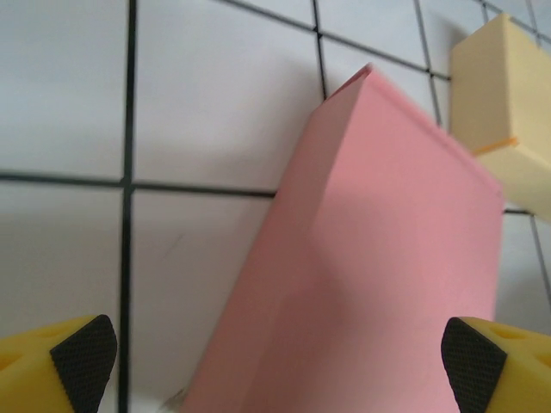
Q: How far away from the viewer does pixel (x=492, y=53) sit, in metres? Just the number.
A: 0.226
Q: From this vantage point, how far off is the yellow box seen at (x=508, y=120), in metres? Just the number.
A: 0.206
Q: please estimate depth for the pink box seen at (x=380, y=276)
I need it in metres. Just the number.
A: 0.125
